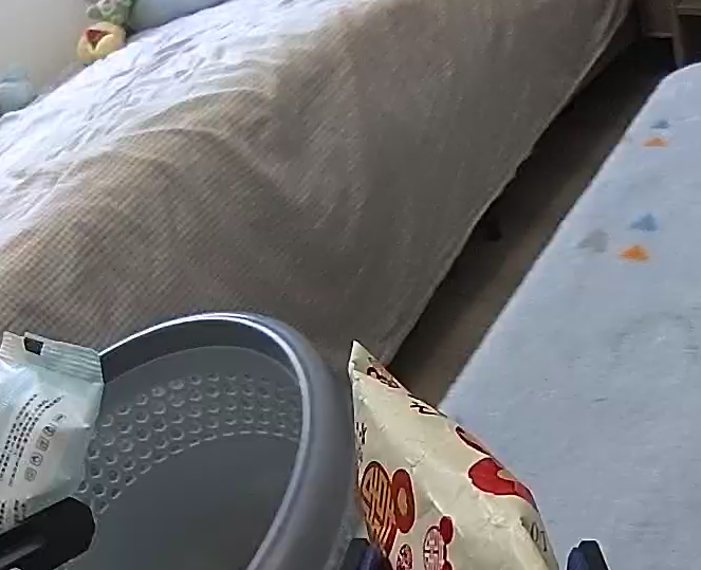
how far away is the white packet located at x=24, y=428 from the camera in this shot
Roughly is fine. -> 187 mm, roughly.
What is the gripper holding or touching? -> Apparently a cream-and-red packet and a white packet.
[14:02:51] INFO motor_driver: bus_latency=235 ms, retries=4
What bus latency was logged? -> The logged bus latency was 235 ms.
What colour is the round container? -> The round container is grey.
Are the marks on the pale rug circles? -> No, the marks on the pale rug look like small triangles.
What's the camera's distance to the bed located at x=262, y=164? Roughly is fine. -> Roughly 698 mm from the viewpoint.
